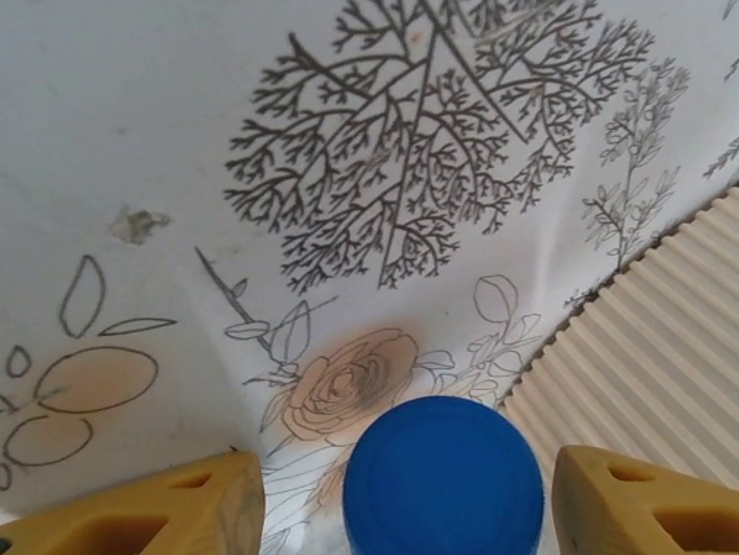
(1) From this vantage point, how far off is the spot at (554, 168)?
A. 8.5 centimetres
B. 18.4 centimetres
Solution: A. 8.5 centimetres
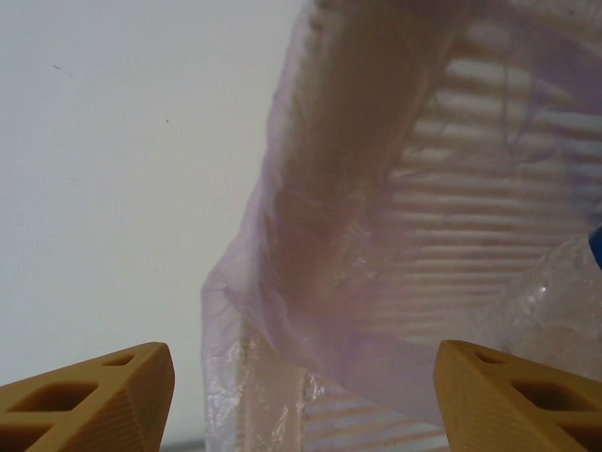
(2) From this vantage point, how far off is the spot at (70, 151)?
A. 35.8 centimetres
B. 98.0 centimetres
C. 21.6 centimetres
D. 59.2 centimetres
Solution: C. 21.6 centimetres
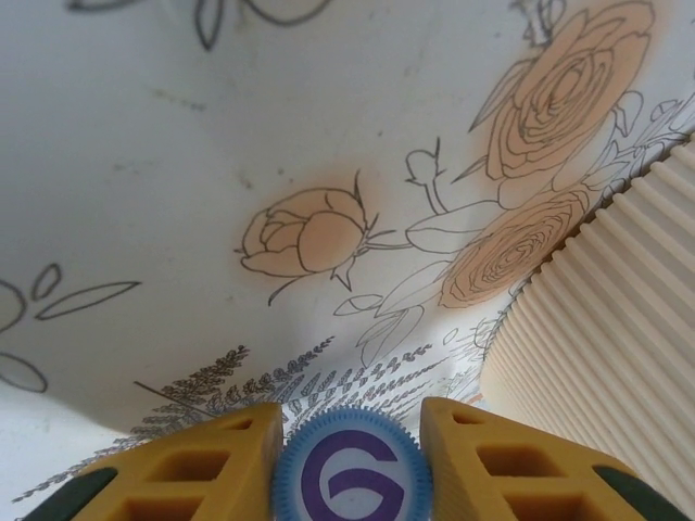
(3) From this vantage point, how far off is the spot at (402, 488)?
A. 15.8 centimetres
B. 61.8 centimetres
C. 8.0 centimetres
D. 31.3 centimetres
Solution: C. 8.0 centimetres
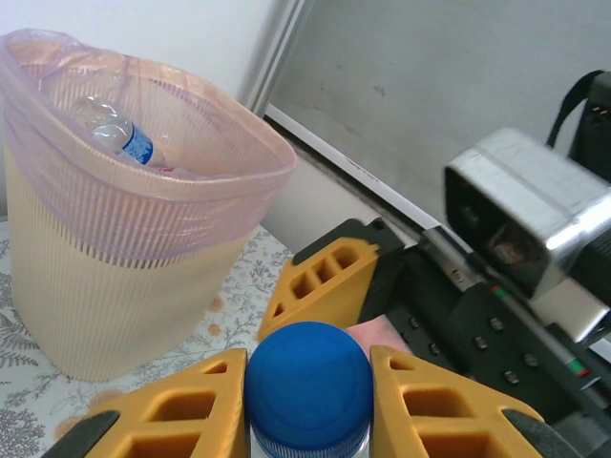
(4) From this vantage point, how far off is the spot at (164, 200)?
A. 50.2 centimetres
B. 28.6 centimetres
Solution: B. 28.6 centimetres
